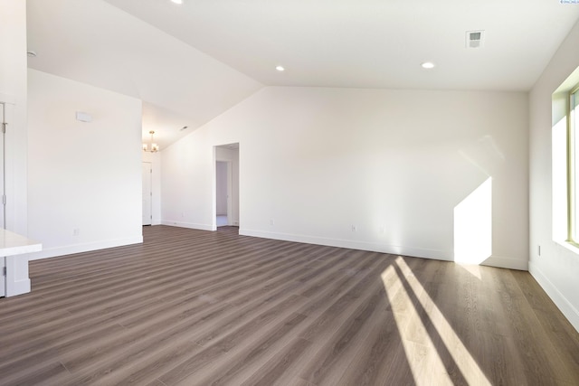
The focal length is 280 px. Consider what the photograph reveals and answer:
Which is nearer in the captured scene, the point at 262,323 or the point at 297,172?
the point at 262,323

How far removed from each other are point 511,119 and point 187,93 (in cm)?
597

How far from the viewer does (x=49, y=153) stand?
15.9 feet

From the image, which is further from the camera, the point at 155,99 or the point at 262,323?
the point at 155,99

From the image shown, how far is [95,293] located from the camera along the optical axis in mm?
3217

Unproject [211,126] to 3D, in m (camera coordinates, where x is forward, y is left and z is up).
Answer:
(7.88, 2.19, 1.87)

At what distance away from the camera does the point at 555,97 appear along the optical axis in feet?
10.1

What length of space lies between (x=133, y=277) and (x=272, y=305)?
2.10m

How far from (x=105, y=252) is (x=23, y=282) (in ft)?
6.76

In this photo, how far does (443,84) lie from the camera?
437cm

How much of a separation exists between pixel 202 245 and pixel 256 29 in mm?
4245

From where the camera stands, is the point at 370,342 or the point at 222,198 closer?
the point at 370,342

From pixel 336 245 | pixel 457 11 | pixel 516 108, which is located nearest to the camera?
pixel 457 11

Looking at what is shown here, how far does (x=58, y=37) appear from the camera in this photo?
3.95 meters

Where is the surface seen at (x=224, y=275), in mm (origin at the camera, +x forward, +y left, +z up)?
(3895, 893, -1136)

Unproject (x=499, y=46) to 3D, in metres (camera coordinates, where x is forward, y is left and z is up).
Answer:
(2.87, -2.14, 1.49)

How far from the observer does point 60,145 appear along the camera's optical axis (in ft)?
16.3

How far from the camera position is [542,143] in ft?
11.5

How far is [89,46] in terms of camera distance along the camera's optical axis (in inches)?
167

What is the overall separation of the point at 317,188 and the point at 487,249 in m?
3.16

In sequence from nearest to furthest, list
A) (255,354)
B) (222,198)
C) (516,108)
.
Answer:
(255,354) < (516,108) < (222,198)

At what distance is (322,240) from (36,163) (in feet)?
17.4

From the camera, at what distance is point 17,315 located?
8.79 feet
